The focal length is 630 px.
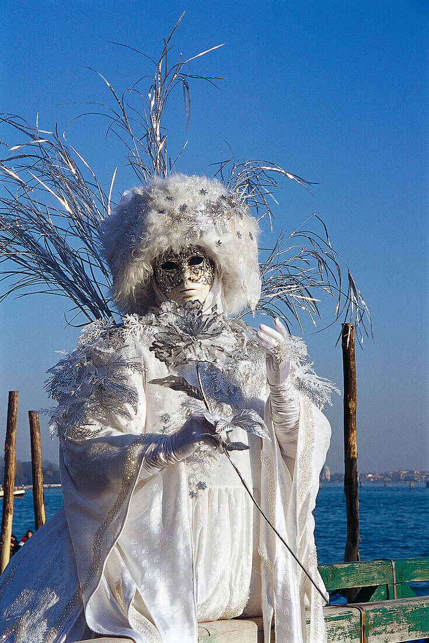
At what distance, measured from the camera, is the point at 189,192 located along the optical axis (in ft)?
8.22

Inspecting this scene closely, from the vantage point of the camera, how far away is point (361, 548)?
80.2 ft

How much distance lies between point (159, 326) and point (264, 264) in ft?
3.91

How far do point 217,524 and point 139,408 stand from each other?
495 millimetres

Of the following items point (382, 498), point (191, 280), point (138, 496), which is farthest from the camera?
point (382, 498)

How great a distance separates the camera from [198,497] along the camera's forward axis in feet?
7.36

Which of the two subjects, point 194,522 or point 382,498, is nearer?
point 194,522

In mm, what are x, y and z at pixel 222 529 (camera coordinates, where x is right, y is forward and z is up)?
(27, 2234, -741)

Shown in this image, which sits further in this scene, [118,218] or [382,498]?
[382,498]

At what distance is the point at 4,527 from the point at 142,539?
26.9ft

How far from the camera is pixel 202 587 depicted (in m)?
2.14

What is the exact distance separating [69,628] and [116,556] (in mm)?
257

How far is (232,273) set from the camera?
8.66ft

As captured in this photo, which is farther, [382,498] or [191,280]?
[382,498]

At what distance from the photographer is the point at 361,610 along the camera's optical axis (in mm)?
2516

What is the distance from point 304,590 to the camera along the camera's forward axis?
2.36 meters

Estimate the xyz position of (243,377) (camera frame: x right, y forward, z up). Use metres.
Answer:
(0.11, 2.42, -0.21)

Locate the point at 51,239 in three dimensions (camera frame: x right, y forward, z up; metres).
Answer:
(-0.72, 2.75, 0.36)

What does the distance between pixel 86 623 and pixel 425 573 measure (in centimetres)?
211

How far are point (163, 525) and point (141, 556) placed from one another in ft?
0.41

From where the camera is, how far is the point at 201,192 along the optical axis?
253 cm

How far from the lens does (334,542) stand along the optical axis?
26047mm

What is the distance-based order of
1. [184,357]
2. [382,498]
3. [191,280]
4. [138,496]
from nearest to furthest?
1. [184,357]
2. [138,496]
3. [191,280]
4. [382,498]
